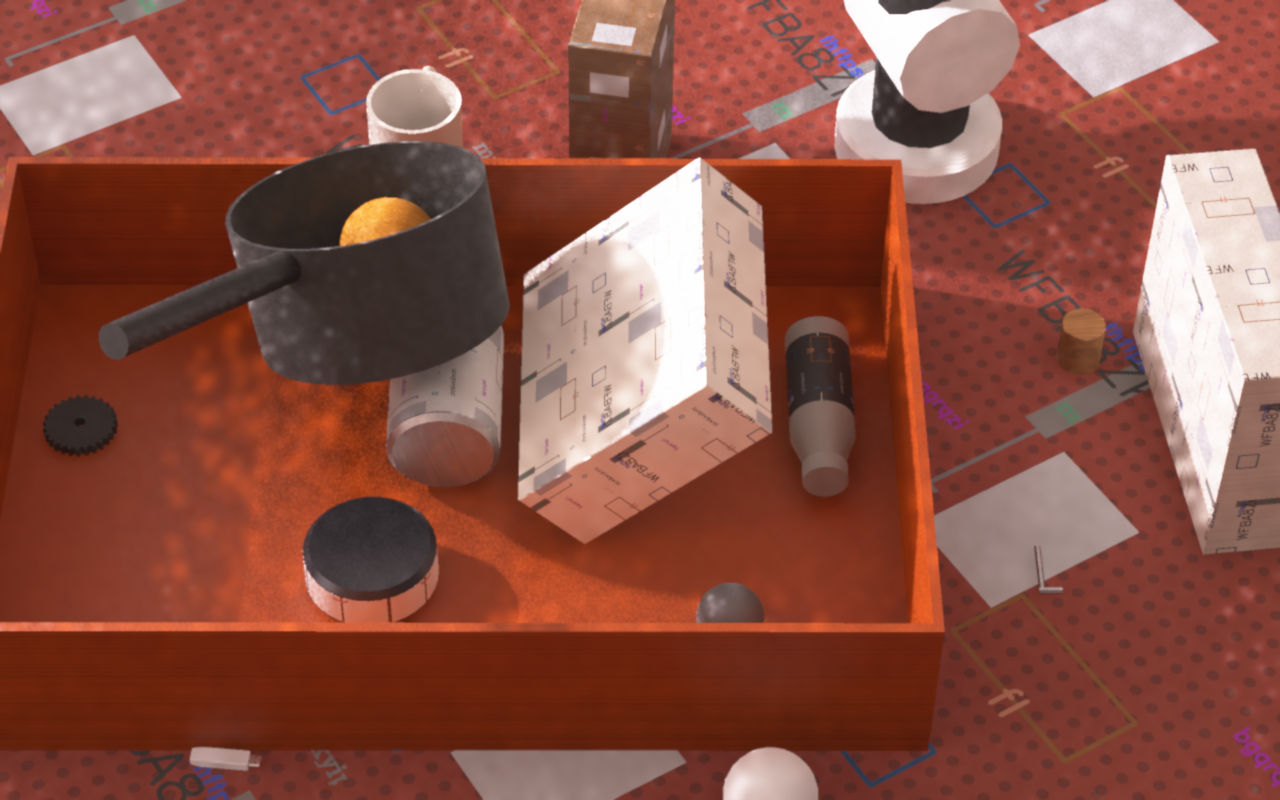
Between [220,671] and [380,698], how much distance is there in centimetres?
9.7

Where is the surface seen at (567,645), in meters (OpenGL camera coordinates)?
(-0.043, -0.145, -1.792)

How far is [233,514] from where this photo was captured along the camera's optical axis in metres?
1.990

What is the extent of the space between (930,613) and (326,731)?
1.228 feet

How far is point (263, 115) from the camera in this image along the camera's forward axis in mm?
2249

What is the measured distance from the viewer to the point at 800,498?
78.89 inches

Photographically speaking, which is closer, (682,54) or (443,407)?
(443,407)

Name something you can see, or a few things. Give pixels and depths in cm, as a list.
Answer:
- pot (352, 288): 188.9 cm
- hex key (1041, 574): 196.2 cm

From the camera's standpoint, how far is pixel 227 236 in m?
2.093

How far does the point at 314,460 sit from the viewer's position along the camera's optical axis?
2022 millimetres

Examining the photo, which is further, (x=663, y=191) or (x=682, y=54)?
(x=682, y=54)

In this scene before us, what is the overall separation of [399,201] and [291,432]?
173 mm

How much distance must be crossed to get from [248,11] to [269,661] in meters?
0.697

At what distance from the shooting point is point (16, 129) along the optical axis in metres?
2.236

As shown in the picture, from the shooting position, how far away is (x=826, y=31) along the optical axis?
7.603 feet

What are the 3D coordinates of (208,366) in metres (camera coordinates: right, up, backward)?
(-0.294, 0.023, -2.077)

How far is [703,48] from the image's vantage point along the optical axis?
2.303m

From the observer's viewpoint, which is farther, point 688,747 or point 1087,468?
point 1087,468
